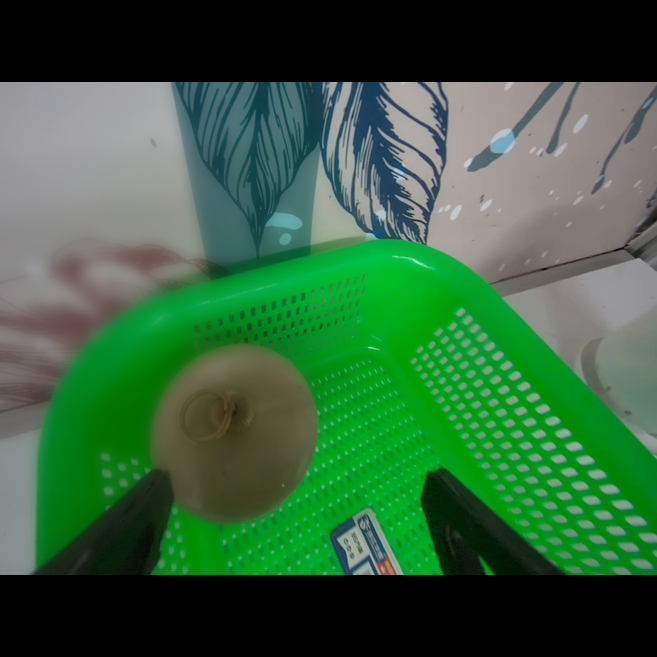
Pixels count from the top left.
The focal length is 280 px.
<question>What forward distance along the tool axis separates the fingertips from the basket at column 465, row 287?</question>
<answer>12.4 centimetres along the approach axis.</answer>
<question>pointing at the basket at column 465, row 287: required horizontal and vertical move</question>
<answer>Translate 11.8 centimetres to the right and 2.1 centimetres up.</answer>
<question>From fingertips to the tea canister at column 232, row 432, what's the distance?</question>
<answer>Close to 4.3 centimetres.</answer>
